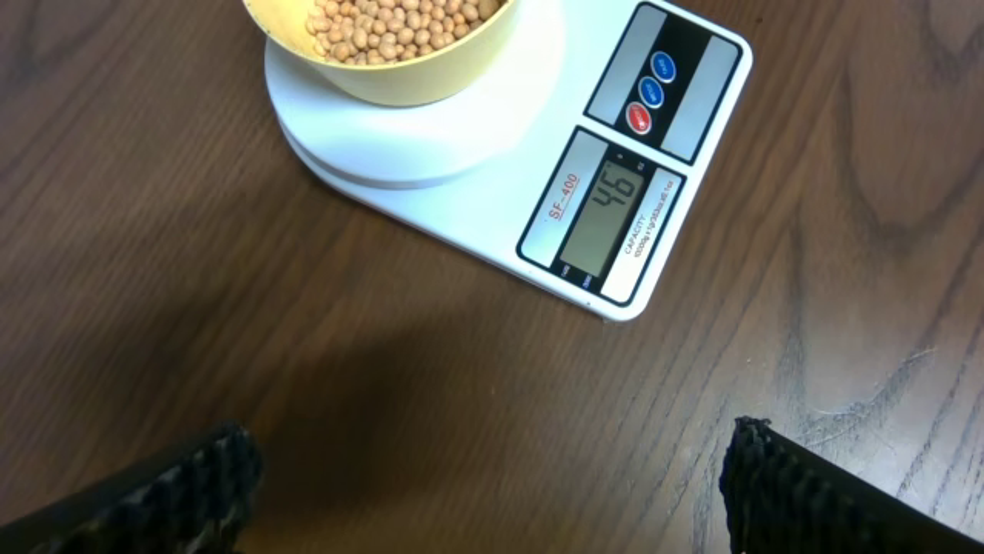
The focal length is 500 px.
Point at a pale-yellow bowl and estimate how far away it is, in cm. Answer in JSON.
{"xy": [418, 82], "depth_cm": 19.0}
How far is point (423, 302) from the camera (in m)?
0.239
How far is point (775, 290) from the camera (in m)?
0.225
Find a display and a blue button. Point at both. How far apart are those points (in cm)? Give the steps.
Display: pixel (617, 186), depth ~ 22.4 cm
Blue button: pixel (664, 68), depth ~ 23.4 cm
Difference in the image plane ~ 6.3 cm
Depth difference = 23.4 - 22.4 = 1.0 cm
Distance = sqrt(difference in the image plane**2 + depth difference**2) = sqrt(6.3**2 + 1.0**2) = 6.4 cm
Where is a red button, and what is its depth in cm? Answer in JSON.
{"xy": [637, 114], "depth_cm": 23.0}
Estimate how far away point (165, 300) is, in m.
0.252
